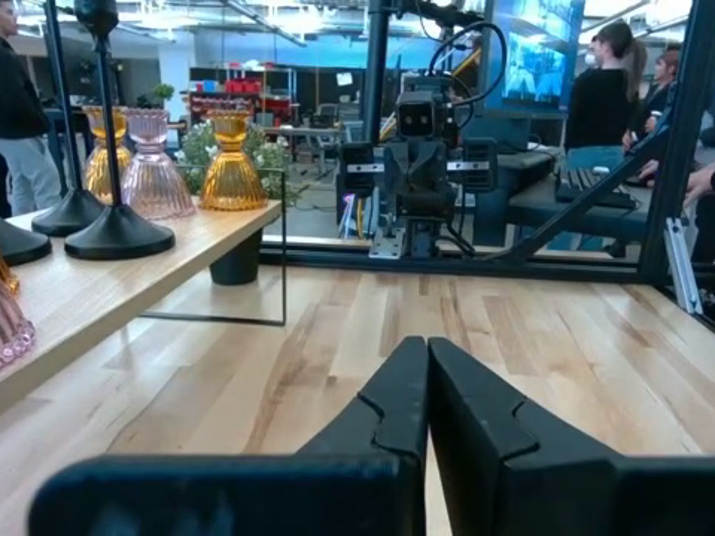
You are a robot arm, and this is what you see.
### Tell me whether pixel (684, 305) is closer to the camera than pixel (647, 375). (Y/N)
N.

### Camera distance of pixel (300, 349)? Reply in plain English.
About 40.6 cm from the camera.

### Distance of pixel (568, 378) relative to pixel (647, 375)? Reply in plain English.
Straight line: 6.6 cm.

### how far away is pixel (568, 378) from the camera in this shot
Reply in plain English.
It's 36.9 cm away.

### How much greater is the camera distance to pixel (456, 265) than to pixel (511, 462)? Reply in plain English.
50.4 cm, approximately.

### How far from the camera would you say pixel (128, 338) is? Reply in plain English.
It's roughly 41.9 cm from the lens.

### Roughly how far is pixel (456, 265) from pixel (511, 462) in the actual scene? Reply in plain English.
It comes to 51.4 cm.

